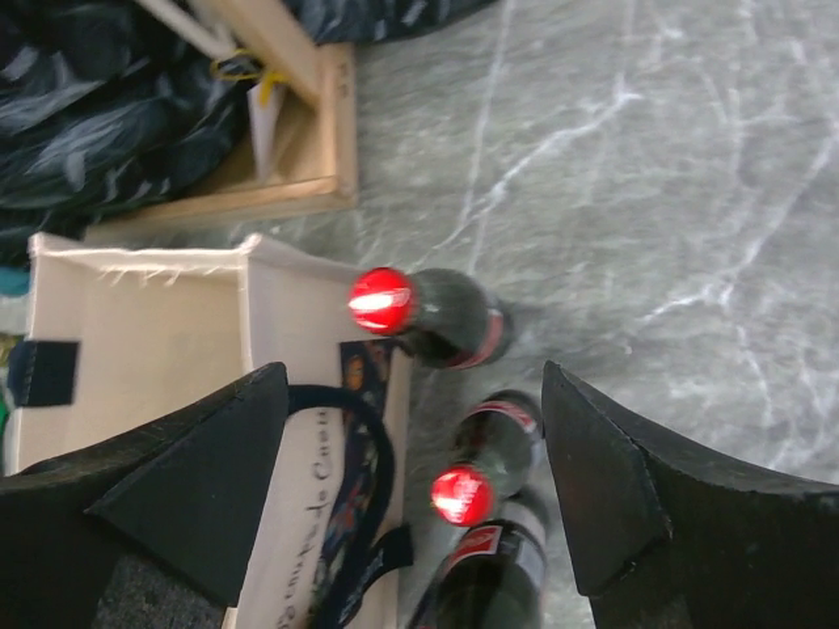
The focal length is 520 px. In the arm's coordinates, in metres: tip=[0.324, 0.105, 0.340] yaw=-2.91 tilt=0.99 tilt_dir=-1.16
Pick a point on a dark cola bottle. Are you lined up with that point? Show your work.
Dark cola bottle: pixel (490, 589)
Going straight down, the gripper lands at: (520, 364)
Gap right in the picture ≈ 0.002 m
Gap up in the picture ≈ -0.119 m
Picture right, in the arm's axes = (cos(yaw), sin(yaw)) = (cos(-2.91), sin(-2.91)) = (-0.973, -0.230)
Picture up, in the arm's axes = (-sin(yaw), cos(yaw)) = (0.230, -0.973)
Move = gap right × picture right + gap up × picture up = 0.002 × (-0.973, -0.230) + (-0.119) × (0.230, -0.973) = (-0.029, 0.115) m
Target = tip + move = (0.324, 0.105) + (-0.029, 0.115) = (0.295, 0.220) m
Distance to move = √((-0.029)² + 0.115²) = 0.119 m
Lined up (within 0.02 m)? 0.119 ≥ 0.02, so no
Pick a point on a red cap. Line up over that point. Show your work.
Red cap: pixel (380, 295)
Going straight down, the gripper lands at: (520, 364)
Gap right in the picture ≈ -0.026 m
Gap up in the picture ≈ 0.029 m
Picture right, in the arm's axes = (cos(yaw), sin(yaw)) = (cos(-2.91), sin(-2.91)) = (-0.973, -0.230)
Picture up, in the arm's axes = (-sin(yaw), cos(yaw)) = (0.230, -0.973)
Move = gap right × picture right + gap up × picture up = -0.026 × (-0.973, -0.230) + 0.029 × (0.230, -0.973) = (0.032, -0.022) m
Target = tip + move = (0.324, 0.105) + (0.032, -0.022) = (0.356, 0.083) m
Distance to move = √(0.032² + (-0.022)²) = 0.039 m
Lined up before the move (within 0.02 m)? 0.039 ≥ 0.02, so no
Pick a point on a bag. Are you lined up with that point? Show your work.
Bag: pixel (138, 333)
Going straight down, the gripper lands at: (520, 364)
Gap right in the picture ≈ -0.229 m
Gap up in the picture ≈ 0.020 m
Picture right, in the arm's axes = (cos(yaw), sin(yaw)) = (cos(-2.91), sin(-2.91)) = (-0.973, -0.230)
Picture up, in the arm's axes = (-sin(yaw), cos(yaw)) = (0.230, -0.973)
Move = gap right × picture right + gap up × picture up = -0.229 × (-0.973, -0.230) + 0.020 × (0.230, -0.973) = (0.227, 0.033) m
Target = tip + move = (0.324, 0.105) + (0.227, 0.033) = (0.551, 0.138) m
Distance to move = √(0.227² + 0.033²) = 0.229 m
Lined up (within 0.02 m)? 0.229 ≥ 0.02, so no
